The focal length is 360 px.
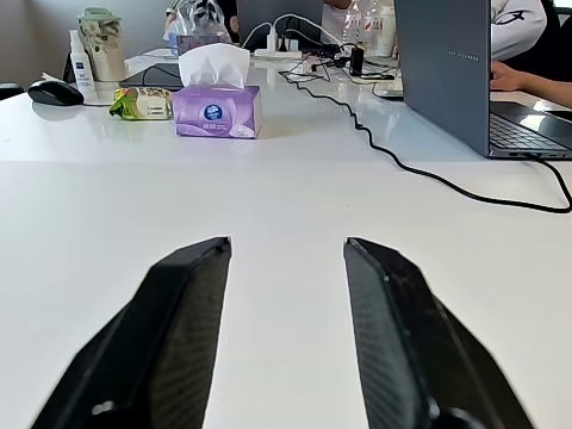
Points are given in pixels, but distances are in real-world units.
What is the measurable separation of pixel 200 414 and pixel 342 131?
572mm

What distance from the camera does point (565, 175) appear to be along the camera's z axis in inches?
17.51

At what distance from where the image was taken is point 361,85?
97.2cm

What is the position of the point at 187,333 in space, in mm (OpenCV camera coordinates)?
(-18, 22, 66)

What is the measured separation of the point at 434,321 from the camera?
61 mm

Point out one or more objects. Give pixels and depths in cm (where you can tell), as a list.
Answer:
- open laptop (451,45)
- purple tissue box (219,98): 55.2 cm
- black cable (436,176)

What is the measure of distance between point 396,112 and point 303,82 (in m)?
0.344

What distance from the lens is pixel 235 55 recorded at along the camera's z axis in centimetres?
57.9

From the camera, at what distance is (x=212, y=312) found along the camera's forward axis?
81mm

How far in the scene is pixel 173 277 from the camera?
0.234 feet

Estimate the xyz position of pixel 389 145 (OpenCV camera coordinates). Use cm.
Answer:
(15.5, -10.3, 54.1)

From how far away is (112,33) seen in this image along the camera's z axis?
0.854 m

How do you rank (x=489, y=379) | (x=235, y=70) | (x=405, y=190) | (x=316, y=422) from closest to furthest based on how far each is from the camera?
(x=489, y=379)
(x=316, y=422)
(x=405, y=190)
(x=235, y=70)

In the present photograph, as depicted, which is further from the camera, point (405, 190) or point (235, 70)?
point (235, 70)

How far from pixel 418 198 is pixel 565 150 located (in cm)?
29.2

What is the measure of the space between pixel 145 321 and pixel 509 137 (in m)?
0.625

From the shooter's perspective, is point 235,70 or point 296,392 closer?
point 296,392

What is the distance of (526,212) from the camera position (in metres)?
0.363
